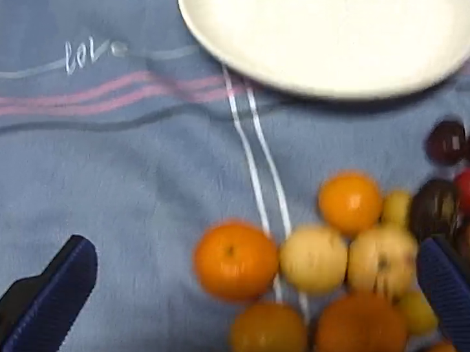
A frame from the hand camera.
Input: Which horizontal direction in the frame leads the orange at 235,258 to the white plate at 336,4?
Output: Right.
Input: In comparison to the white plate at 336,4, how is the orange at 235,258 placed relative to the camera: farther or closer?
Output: Closer.
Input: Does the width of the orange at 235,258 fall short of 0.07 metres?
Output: Yep.
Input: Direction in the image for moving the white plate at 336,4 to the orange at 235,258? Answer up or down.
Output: Down.
